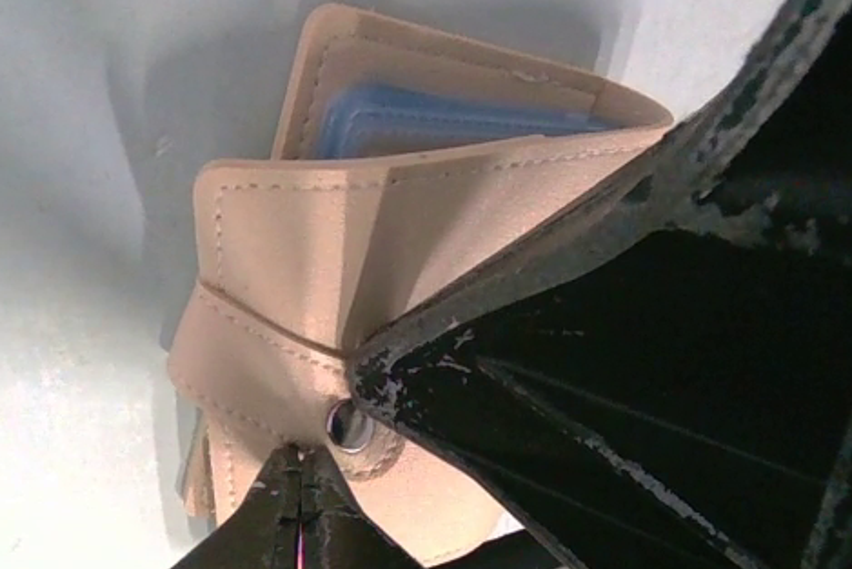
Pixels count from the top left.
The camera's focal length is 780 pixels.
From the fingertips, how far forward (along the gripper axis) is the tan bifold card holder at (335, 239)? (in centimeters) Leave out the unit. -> 1.4
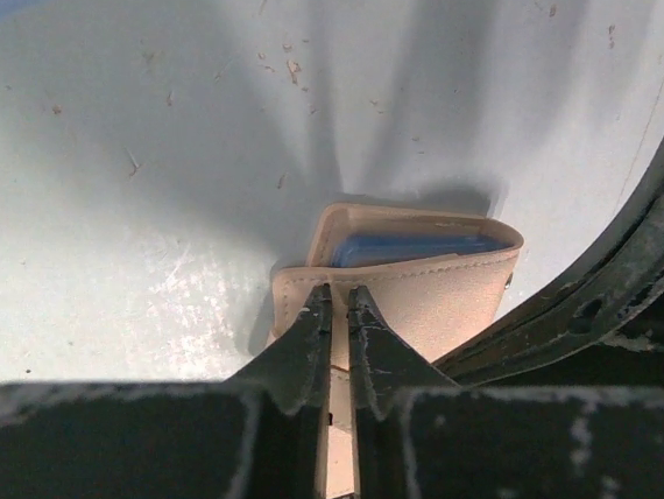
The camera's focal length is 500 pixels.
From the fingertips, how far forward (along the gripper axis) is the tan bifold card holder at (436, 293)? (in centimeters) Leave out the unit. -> 0.9
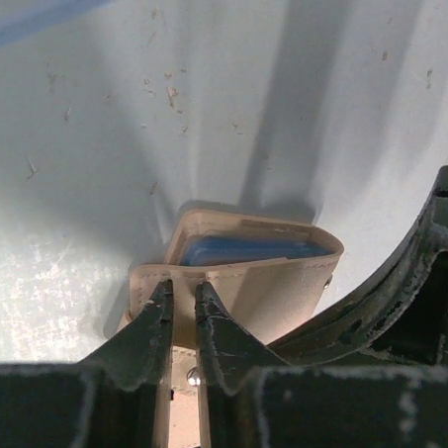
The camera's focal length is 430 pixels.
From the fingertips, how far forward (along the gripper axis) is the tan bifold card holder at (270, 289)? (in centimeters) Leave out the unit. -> 0.9
